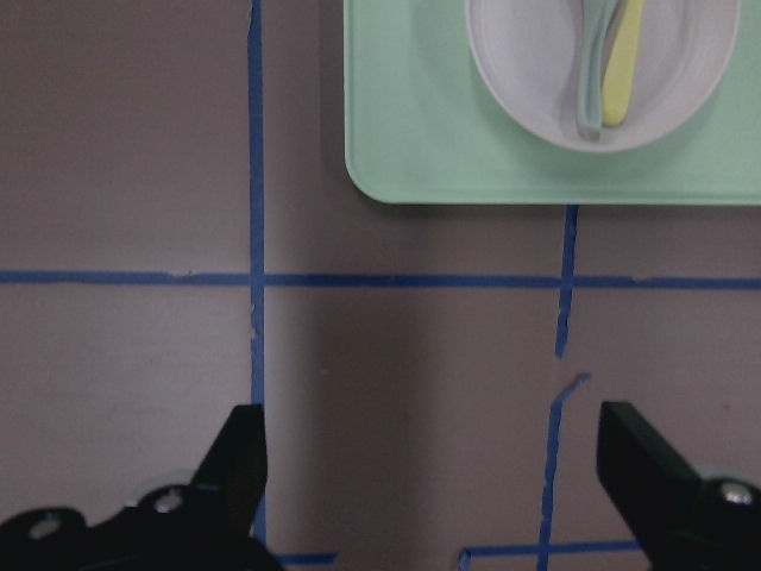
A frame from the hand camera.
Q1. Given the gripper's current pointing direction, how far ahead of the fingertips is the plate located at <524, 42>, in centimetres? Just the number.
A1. 28.0

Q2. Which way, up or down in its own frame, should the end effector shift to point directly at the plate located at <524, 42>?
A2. up

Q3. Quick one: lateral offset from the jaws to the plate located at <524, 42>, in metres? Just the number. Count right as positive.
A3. 0.079

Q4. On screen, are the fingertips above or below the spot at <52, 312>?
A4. below

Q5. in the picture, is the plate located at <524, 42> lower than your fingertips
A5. no

